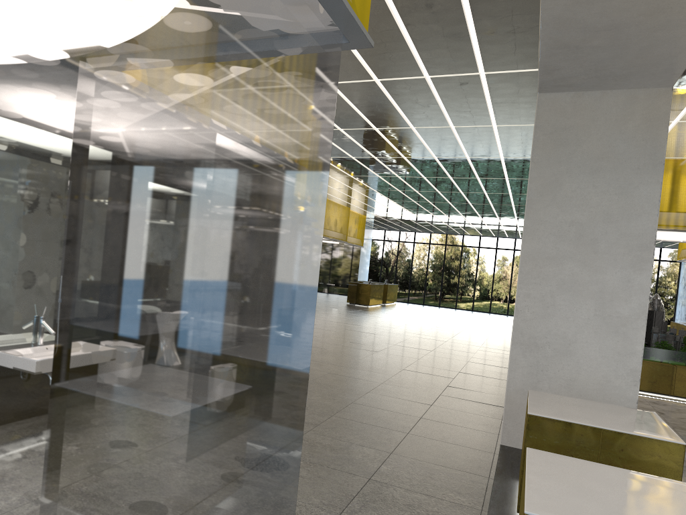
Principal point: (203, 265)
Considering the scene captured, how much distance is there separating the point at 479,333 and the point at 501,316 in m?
17.0

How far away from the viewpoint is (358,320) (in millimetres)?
27022

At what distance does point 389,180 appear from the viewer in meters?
21.7

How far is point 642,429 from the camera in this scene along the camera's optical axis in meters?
5.68

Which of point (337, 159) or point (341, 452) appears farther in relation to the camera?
point (337, 159)

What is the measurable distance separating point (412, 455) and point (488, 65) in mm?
6187

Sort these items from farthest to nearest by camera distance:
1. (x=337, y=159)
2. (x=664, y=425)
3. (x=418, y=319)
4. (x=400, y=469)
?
(x=418, y=319), (x=337, y=159), (x=400, y=469), (x=664, y=425)

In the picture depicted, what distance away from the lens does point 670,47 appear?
6.60 meters

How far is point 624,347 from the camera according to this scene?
8.02 meters

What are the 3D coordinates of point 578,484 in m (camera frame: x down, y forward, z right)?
(1.48, 3.89, 2.54)

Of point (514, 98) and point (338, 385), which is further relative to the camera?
point (338, 385)

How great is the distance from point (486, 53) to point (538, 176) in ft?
6.62

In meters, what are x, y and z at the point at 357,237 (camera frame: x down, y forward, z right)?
(-1.80, 36.12, 9.69)

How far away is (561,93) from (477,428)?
17.8 ft

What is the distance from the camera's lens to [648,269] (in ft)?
26.0

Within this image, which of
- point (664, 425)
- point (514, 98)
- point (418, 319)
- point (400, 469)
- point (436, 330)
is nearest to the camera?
point (664, 425)

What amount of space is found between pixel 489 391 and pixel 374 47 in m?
8.30

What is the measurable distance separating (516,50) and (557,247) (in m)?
2.97

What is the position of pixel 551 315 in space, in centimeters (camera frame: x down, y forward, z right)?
(73, 847, 514)

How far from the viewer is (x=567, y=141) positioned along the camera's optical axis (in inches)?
332

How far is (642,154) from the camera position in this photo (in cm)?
799

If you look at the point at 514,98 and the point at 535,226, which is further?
the point at 514,98

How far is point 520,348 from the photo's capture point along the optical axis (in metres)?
8.66
